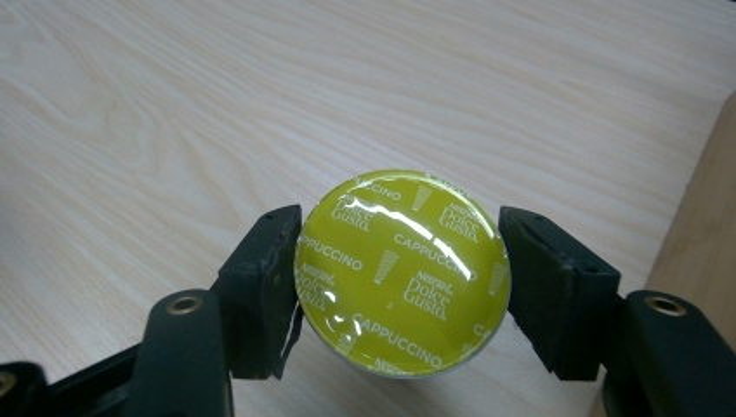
Prompt: Roughly how far is the point at (283, 221) from the yellow-green Cappuccino capsule at pixel (401, 271) in the actual scene? [cm] Return JSON.
Response: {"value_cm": 2.9}

Prompt: Given the point at (466, 178) and the yellow-green Cappuccino capsule at pixel (401, 271), return the one farther from the camera. Return JSON.
Response: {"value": "point at (466, 178)"}

Prompt: i need the depth for the point at (118, 68)
[cm] Return JSON.
Response: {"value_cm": 23.3}

Prompt: Please report the distance between the lens and the point at (414, 383). [cm] Return JSON.
Response: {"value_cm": 13.7}

